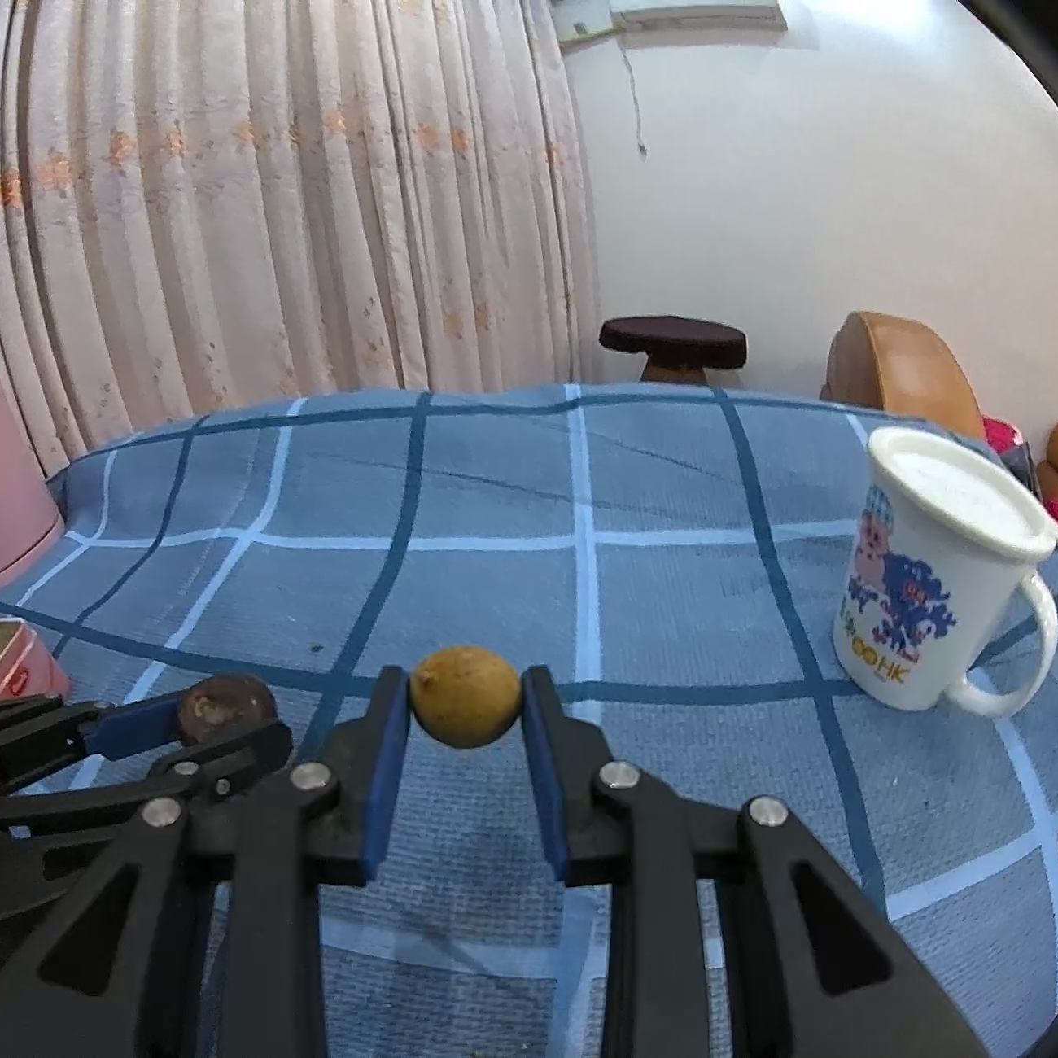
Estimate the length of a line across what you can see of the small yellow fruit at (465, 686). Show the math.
Actual size ≈ 2.4 cm
Edge pixels: (465, 645), (465, 749)
Apparent size = 749 − 645 = 104 px
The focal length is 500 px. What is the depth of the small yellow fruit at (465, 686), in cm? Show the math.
Distance = focal length × actual size ÷ apparent size = 500 × 2.4 ÷ 104 = 11.5 cm
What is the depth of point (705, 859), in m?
0.062
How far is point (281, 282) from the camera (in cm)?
108.9
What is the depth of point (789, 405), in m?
0.273
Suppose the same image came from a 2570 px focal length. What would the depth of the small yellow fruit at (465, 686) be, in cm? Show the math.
Distance = focal length × actual size ÷ apparent size = 2570 × 2.4 ÷ 104 = 59.3 cm
